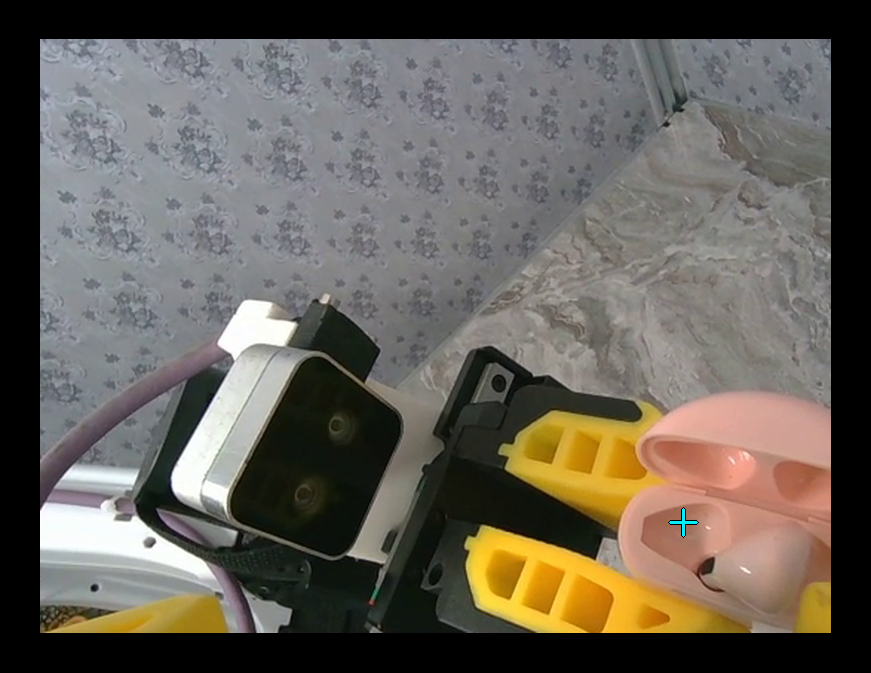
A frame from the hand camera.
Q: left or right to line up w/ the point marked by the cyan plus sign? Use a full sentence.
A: To grasp the point marked by the cyan plus sign, the jaws have to slide right.
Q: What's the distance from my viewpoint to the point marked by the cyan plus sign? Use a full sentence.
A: The photo places the point marked by the cyan plus sign at a depth of 115 mm.
